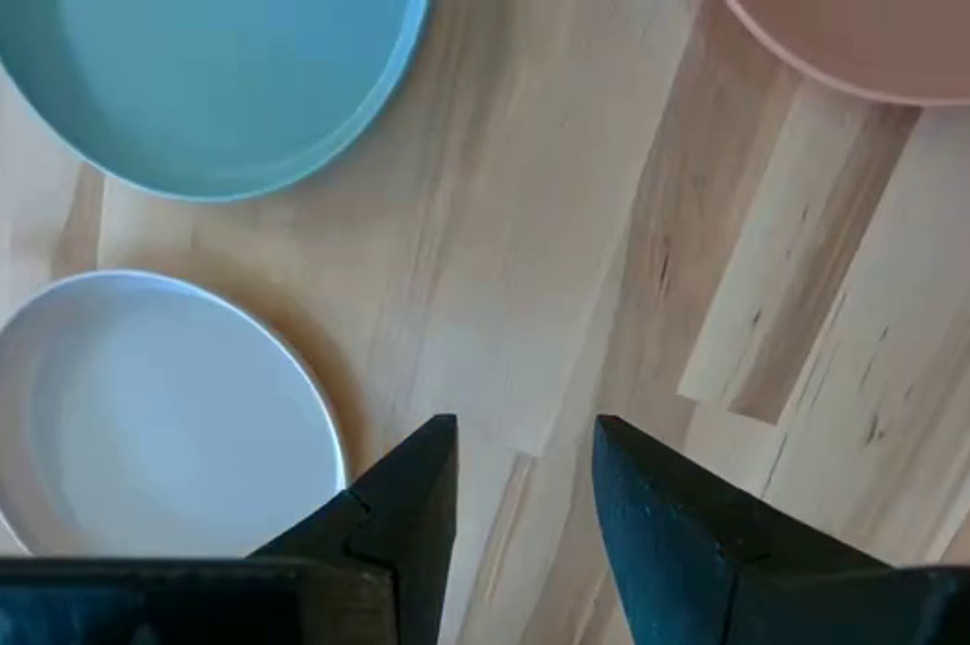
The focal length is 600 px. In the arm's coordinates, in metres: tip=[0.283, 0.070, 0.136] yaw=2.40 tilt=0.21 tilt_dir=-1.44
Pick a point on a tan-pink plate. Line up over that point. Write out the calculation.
Tan-pink plate: at (909, 52)
Where the gripper would land: (560, 309)
Offset right in the picture ≈ 0.119 m
Offset up in the picture ≈ 0.094 m
Picture right, in the arm's axes = (cos(yaw), sin(yaw)) = (cos(2.40), sin(2.40)) = (-0.737, 0.675)
Picture up, in the arm's axes = (-sin(yaw), cos(yaw)) = (-0.675, -0.737)
Move = offset right · picture right + offset up · picture up = 0.119 · (-0.737, 0.675) + 0.094 · (-0.675, -0.737) = (-0.151, 0.011) m
New position = tip + move = (0.283, 0.070) + (-0.151, 0.011) = (0.132, 0.081) m
Distance to move = √((-0.151)² + 0.011²) = 0.151 m
Lined up already (within 0.02 m)? 0.151 ≥ 0.02, so no
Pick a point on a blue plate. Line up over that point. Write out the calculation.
Blue plate: at (208, 95)
Where the gripper would land: (560, 309)
Offset right in the picture ≈ -0.147 m
Offset up in the picture ≈ 0.089 m
Picture right, in the arm's axes = (cos(yaw), sin(yaw)) = (cos(2.40), sin(2.40)) = (-0.737, 0.675)
Picture up, in the arm's axes = (-sin(yaw), cos(yaw)) = (-0.675, -0.737)
Move = offset right · picture right + offset up · picture up = -0.147 · (-0.737, 0.675) + 0.089 · (-0.675, -0.737) = (0.048, -0.165) m
New position = tip + move = (0.283, 0.070) + (0.048, -0.165) = (0.331, -0.095) m
Distance to move = √(0.048² + (-0.165)²) = 0.172 m
Lined up already (within 0.02 m)? 0.172 ≥ 0.02, so no
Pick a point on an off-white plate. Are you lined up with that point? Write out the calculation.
Off-white plate: at (160, 453)
Where the gripper would land: (560, 309)
Offset right in the picture ≈ -0.197 m
Offset up in the picture ≈ -0.076 m
Picture right, in the arm's axes = (cos(yaw), sin(yaw)) = (cos(2.40), sin(2.40)) = (-0.737, 0.675)
Picture up, in the arm's axes = (-sin(yaw), cos(yaw)) = (-0.675, -0.737)
Move = offset right · picture right + offset up · picture up = -0.197 · (-0.737, 0.675) + (-0.076) · (-0.675, -0.737) = (0.196, -0.077) m
New position = tip + move = (0.283, 0.070) + (0.196, -0.077) = (0.479, -0.007) m
Distance to move = √(0.196² + (-0.077)²) = 0.211 m
Lined up (within 0.02 m)? 0.211 ≥ 0.02, so no
